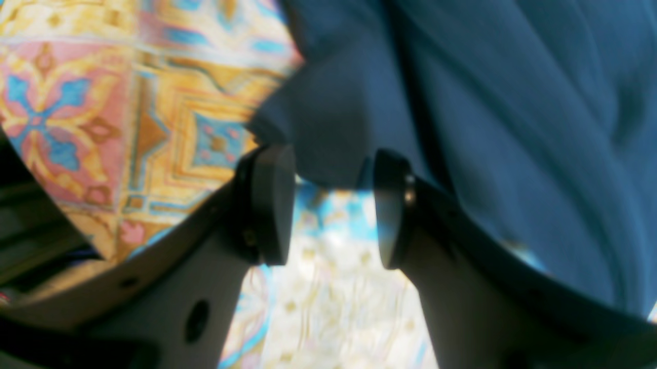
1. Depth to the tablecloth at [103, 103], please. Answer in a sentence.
The z-distance from the camera to the tablecloth at [103, 103] is 137 millimeters.
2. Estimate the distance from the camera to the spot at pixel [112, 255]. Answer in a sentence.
Relative to the camera, the spot at pixel [112, 255] sits at a depth of 148 millimeters.
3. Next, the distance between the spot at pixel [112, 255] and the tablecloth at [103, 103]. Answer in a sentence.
From the spot at pixel [112, 255] to the tablecloth at [103, 103] it is 79 millimeters.
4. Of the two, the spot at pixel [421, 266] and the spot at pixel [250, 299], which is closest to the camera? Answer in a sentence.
Of the two, the spot at pixel [421, 266] and the spot at pixel [250, 299], the one nearest the camera is the spot at pixel [421, 266].
